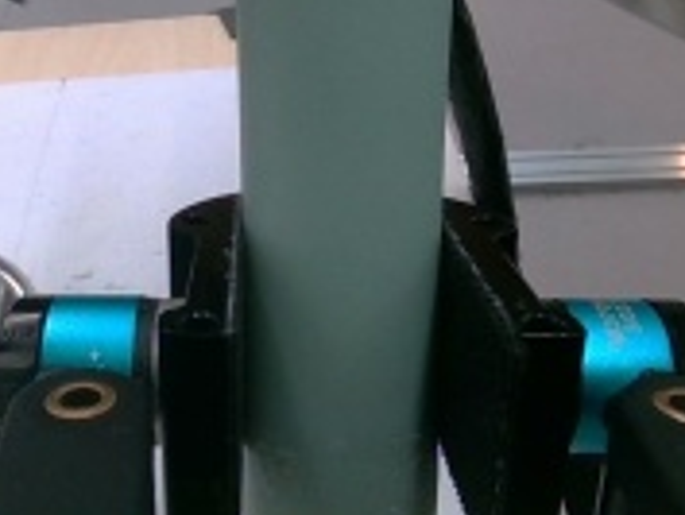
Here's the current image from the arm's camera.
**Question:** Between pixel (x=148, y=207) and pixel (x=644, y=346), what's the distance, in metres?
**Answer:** 0.413 metres

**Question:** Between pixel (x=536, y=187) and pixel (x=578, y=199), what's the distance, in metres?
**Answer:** 0.066 metres

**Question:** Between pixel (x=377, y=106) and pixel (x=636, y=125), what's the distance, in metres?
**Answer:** 1.494 metres

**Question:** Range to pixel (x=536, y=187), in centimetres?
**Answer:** 137.1 centimetres

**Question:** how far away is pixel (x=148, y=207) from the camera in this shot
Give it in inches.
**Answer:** 18.3 inches

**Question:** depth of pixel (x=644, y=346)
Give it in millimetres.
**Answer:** 78 millimetres

